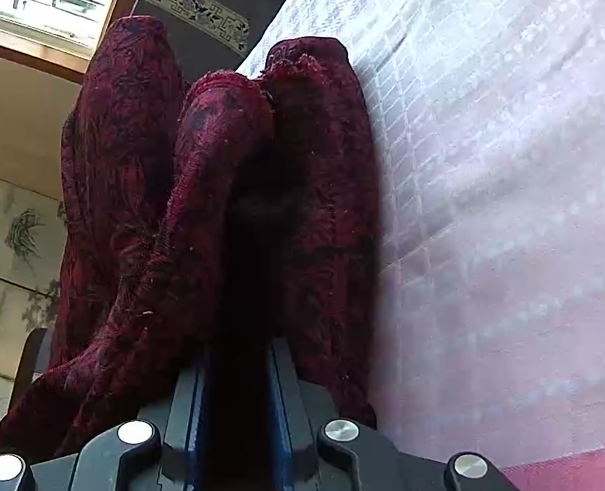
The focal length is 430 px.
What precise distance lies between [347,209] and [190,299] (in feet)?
0.21

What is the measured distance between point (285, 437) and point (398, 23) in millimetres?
199

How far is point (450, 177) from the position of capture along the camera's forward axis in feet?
0.46

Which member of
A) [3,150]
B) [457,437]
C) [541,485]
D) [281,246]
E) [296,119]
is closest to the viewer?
[541,485]

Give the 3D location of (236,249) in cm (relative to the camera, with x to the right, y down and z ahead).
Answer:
(-2.0, 0.1, 12.9)

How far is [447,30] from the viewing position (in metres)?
0.16

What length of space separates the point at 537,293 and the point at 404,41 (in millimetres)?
144

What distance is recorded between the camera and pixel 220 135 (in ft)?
0.38

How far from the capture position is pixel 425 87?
0.17 meters

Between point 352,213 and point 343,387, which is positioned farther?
point 352,213

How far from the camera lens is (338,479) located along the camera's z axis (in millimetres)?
70

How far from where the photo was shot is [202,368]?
98 mm

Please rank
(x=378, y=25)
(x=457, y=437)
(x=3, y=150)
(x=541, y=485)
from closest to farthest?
(x=541, y=485) < (x=457, y=437) < (x=378, y=25) < (x=3, y=150)

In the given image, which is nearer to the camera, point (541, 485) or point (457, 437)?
point (541, 485)

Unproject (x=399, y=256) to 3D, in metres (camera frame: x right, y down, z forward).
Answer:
(0.035, 0.004, 0.150)

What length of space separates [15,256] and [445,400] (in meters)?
2.23

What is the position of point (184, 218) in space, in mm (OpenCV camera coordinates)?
(-29, -7, 104)

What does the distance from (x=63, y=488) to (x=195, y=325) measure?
52 mm

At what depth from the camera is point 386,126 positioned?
18.5 centimetres

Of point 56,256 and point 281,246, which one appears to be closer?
point 281,246

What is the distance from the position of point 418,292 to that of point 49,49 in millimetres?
1926

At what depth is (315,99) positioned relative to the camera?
6.18 inches

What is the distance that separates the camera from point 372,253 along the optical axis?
0.16 meters
